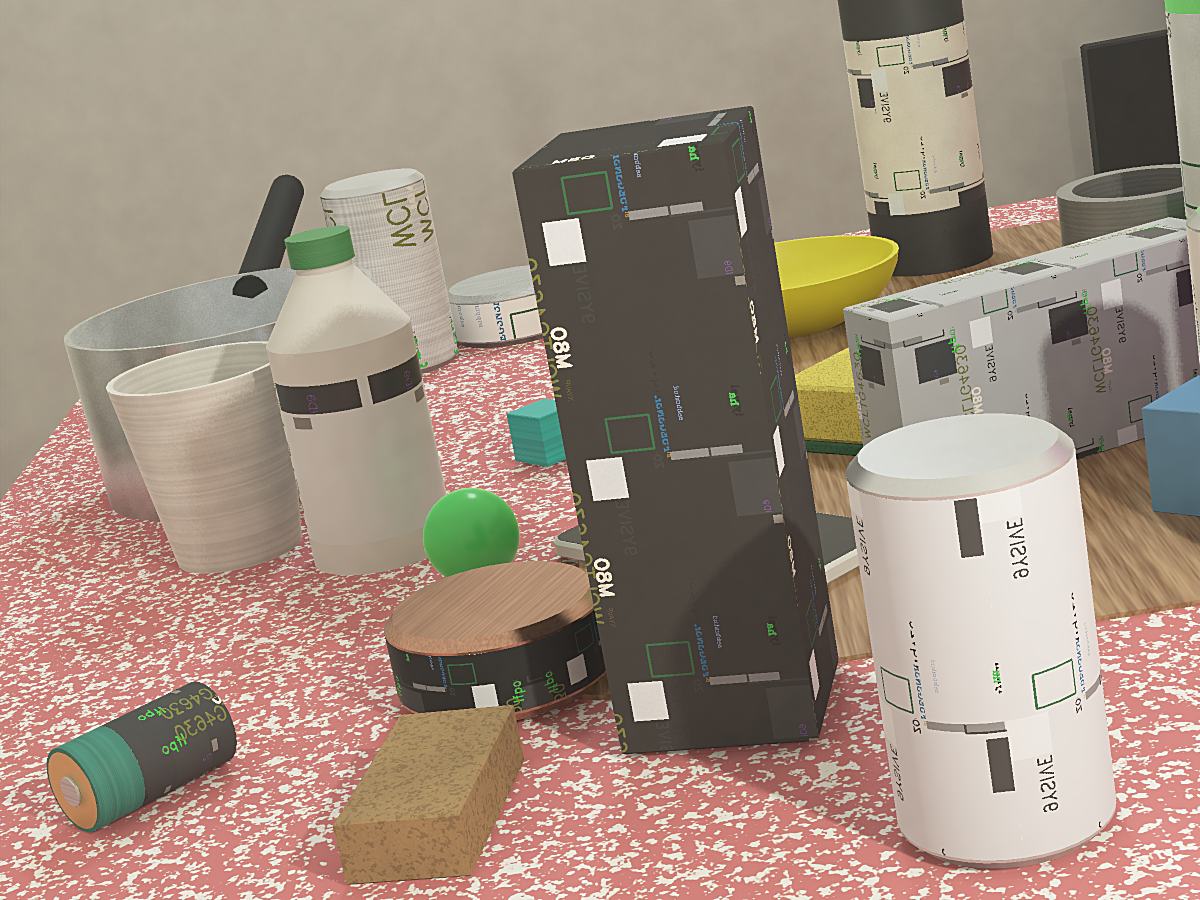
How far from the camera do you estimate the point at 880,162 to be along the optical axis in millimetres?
1339

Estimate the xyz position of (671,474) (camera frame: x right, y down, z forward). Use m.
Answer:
(0.024, 0.008, 0.707)

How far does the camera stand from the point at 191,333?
4.097 ft

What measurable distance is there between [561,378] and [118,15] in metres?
2.982

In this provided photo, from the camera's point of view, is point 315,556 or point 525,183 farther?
point 315,556

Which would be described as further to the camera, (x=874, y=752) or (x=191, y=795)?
(x=191, y=795)

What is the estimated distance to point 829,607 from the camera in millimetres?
780

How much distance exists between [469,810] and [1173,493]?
345mm

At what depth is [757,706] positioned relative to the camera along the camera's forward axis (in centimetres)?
72.7

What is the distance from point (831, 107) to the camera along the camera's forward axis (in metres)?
3.714

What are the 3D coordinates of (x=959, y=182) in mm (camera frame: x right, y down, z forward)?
(224, -167, 1335)

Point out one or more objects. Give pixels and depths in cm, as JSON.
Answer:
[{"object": "can", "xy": [398, 252], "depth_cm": 131.7}, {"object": "box", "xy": [682, 429], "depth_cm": 70.1}]

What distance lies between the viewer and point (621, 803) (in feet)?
2.339

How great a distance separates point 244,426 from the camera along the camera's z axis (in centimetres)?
100.4

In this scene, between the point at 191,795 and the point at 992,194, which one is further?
the point at 992,194

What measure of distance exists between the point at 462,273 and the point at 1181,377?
2783 millimetres

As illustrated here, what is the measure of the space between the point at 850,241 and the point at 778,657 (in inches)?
25.07

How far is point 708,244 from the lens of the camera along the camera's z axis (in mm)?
680
